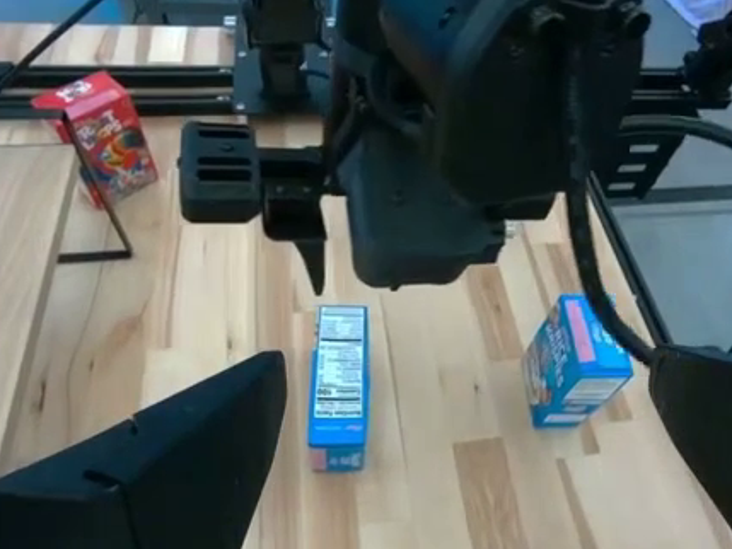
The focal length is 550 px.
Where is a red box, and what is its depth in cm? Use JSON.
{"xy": [94, 101], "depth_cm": 50.3}
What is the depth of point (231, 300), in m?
0.545
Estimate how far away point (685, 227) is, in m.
2.119
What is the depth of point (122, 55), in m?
0.721
